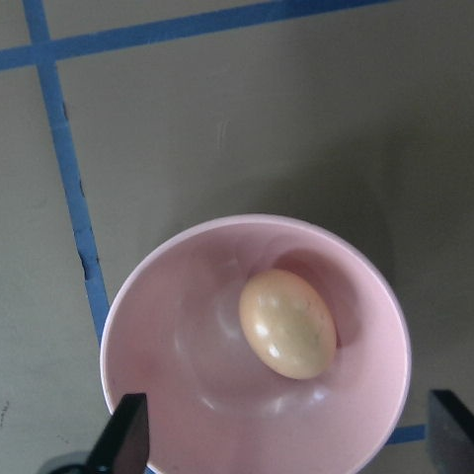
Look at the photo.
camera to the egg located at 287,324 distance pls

0.212m

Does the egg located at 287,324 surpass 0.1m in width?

no

